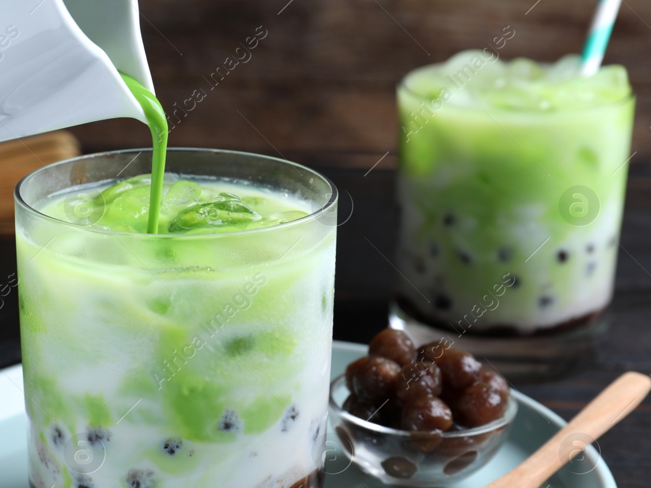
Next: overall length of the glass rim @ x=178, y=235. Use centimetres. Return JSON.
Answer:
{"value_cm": 8.2}
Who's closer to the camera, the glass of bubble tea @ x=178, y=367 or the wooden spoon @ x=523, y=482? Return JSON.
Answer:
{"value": "glass of bubble tea"}
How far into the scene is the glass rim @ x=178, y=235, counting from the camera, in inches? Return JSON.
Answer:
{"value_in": 14.4}
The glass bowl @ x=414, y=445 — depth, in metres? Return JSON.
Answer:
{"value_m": 0.440}
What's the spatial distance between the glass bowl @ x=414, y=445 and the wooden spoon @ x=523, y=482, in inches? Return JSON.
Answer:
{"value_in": 1.3}
